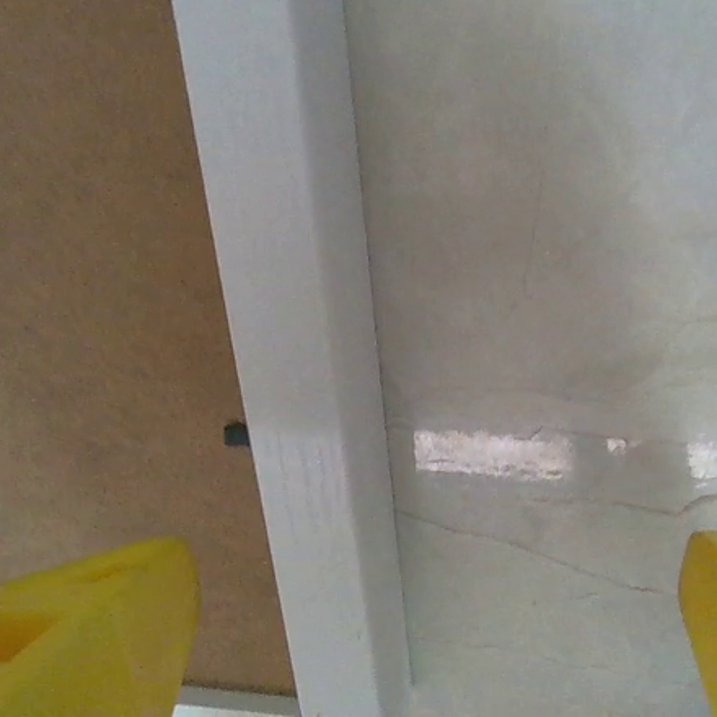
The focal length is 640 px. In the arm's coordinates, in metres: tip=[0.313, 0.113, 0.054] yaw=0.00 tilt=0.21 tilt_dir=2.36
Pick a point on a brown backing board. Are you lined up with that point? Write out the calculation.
Brown backing board: pixel (75, 395)
Where the gripper would land: (465, 432)
Gap right in the picture ≈ -0.085 m
Gap up in the picture ≈ 0.007 m
Picture right, in the arm's axes = (cos(yaw), sin(yaw)) = (cos(0.00), sin(0.00)) = (1.000, 0.000)
Picture up, in the arm's axes = (-sin(yaw), cos(yaw)) = (0.000, 1.000)
Move = gap right × picture right + gap up × picture up = -0.085 × (1.000, 0.000) + 0.007 × (0.000, 1.000) = (-0.085, 0.007) m
Goal = tip + move = (0.313, 0.113) + (-0.085, 0.007) = (0.228, 0.120) m
Length of the move = √((-0.085)² + 0.007²) = 0.085 m
Lined up (within 0.02 m)? 0.085 ≥ 0.02, so no
